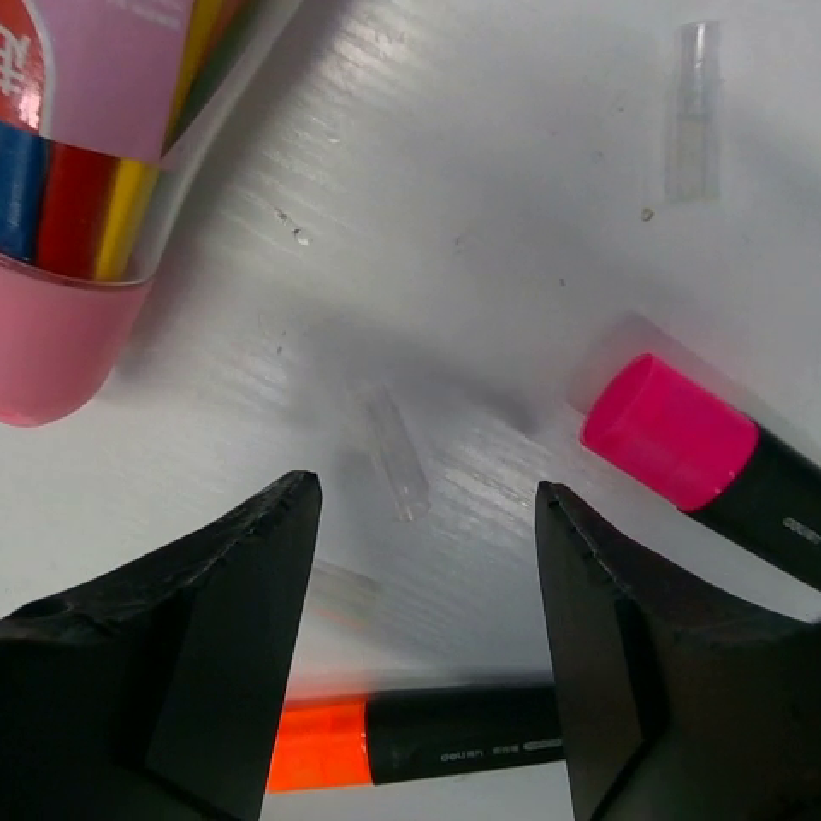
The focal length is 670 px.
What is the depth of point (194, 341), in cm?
15.3
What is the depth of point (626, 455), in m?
0.152
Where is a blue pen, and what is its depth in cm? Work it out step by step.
Location: (14, 154)
Edge pixels: (0, 252), (20, 130)
Size in the image = sqrt((20 - 0)^2 + (252 - 130)^2) = 124 px
True size ≈ 2.0 cm
Depth = focal length * true size / size in the image = 670 * 2.0 / 124 = 10.8 cm
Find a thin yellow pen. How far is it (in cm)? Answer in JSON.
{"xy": [135, 178], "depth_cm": 11.2}
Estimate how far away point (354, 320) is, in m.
0.152
